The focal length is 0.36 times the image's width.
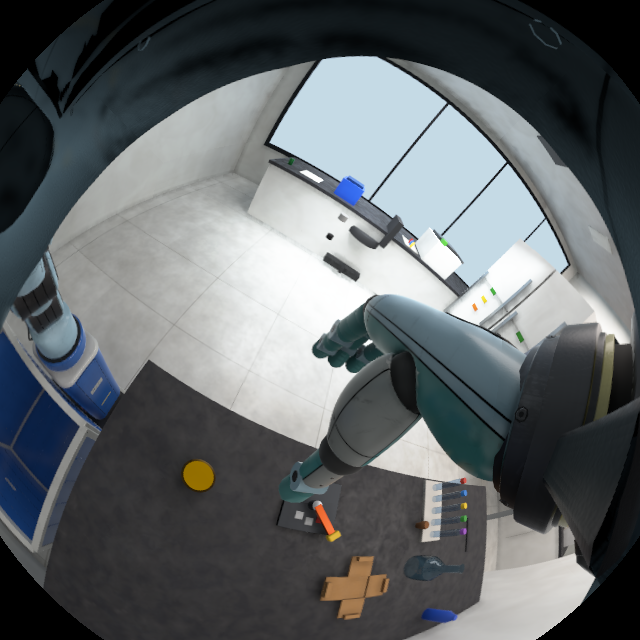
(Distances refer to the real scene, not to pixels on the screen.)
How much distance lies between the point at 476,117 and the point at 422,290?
2.958 meters

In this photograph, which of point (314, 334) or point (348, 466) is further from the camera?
point (314, 334)

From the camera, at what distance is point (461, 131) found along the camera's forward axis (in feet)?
7.102

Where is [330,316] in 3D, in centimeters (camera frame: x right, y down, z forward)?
(10.2, -3.4, 226.5)

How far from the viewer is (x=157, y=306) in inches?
52.79

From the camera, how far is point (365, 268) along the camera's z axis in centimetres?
284.8

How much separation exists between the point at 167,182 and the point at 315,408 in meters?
2.897

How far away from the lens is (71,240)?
108.3 cm

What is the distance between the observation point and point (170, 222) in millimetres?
1862

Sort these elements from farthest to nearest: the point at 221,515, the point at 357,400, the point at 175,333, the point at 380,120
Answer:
the point at 380,120
the point at 175,333
the point at 221,515
the point at 357,400

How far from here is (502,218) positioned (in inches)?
110.44

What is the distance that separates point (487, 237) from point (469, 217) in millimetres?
516

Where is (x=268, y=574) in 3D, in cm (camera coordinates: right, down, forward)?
(-12.2, 60.1, 30.0)

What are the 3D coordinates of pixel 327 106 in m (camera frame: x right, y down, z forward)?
(0.110, -3.127, 2.393)

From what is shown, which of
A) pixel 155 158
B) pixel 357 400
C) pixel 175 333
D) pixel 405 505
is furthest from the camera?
pixel 155 158

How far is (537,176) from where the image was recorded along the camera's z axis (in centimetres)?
192.2

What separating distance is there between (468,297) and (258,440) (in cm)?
302.9

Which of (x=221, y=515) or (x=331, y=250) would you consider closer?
(x=221, y=515)

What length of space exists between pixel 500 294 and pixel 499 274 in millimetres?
320

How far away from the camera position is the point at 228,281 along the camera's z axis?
6.032ft

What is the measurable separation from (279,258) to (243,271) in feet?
1.751

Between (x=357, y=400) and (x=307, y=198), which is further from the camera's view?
(x=307, y=198)

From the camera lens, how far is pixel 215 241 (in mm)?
2048
